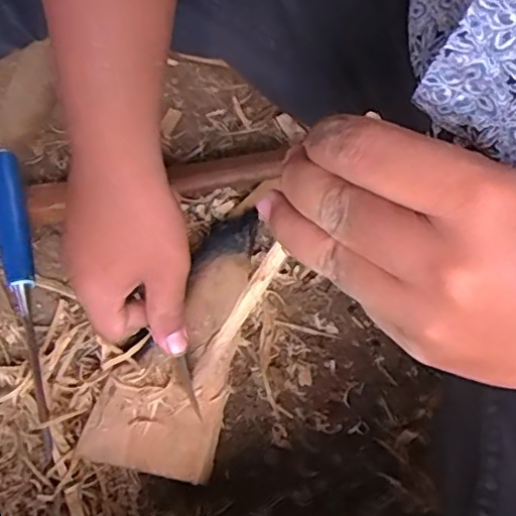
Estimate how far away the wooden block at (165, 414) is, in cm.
42.8
